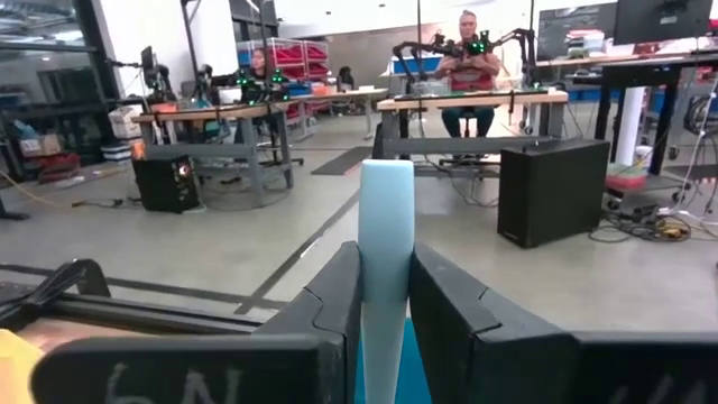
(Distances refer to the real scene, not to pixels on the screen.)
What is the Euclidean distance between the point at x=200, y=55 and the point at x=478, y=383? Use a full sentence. The real-world distance between the point at x=200, y=55 and the point at x=478, y=383 is approximately 4.82m.
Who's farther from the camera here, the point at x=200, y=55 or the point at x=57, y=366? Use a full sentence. Between the point at x=200, y=55 and the point at x=57, y=366, the one lying at greater depth is the point at x=200, y=55.
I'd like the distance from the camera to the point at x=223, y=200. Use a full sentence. Along the camera's viewing axis, the point at x=223, y=200 is 3.41m out.
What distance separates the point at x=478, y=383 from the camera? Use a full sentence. From where the picture was taken, the point at x=478, y=383 is about 0.06m away.
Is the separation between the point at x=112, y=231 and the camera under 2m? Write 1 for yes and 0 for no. 0
